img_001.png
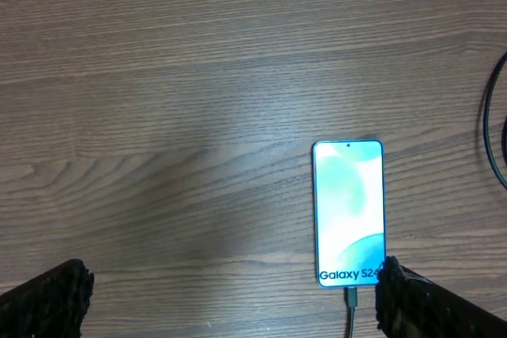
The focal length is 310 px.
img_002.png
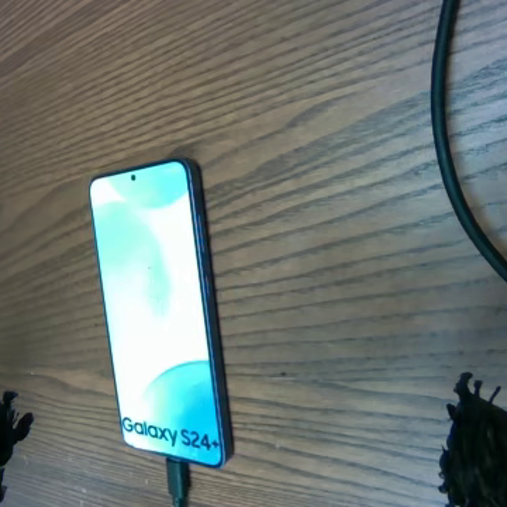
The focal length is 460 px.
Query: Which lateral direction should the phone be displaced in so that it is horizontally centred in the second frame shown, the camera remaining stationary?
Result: Right
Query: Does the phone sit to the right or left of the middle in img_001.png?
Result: Right
